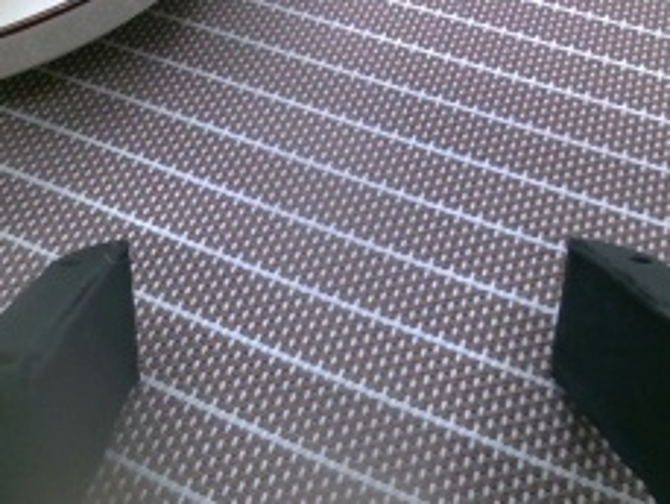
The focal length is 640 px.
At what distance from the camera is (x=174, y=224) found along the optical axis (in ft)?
0.39

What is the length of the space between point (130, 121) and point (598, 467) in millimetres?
107

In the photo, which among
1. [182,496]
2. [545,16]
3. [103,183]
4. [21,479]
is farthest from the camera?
[545,16]

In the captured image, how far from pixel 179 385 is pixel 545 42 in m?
0.11

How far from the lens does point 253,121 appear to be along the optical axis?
0.13 metres

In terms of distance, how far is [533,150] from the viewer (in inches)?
5.14

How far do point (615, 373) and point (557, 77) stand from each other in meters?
0.08

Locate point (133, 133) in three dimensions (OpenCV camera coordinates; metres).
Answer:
(-0.042, -0.025, 0.129)

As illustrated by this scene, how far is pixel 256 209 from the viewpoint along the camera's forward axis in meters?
0.12

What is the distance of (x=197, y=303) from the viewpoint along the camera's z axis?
11.2cm

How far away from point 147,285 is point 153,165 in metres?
0.03

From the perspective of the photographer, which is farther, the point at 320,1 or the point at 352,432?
the point at 320,1

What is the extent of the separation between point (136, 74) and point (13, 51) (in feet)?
0.12

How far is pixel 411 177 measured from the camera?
0.414 ft

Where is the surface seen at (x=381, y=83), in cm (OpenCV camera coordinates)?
(1.0, -3.6, 13.8)

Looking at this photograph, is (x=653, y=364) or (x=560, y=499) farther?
(x=560, y=499)

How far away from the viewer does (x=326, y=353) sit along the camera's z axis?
10.9 centimetres

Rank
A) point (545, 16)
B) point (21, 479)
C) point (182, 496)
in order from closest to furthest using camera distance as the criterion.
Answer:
1. point (21, 479)
2. point (182, 496)
3. point (545, 16)

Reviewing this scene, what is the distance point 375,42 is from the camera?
0.14 meters

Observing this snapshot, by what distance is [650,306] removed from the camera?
74 mm

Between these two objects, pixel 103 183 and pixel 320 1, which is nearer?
pixel 103 183

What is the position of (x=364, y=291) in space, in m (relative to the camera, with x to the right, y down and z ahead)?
(0.005, 0.007, 0.114)

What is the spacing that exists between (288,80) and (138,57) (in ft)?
0.11
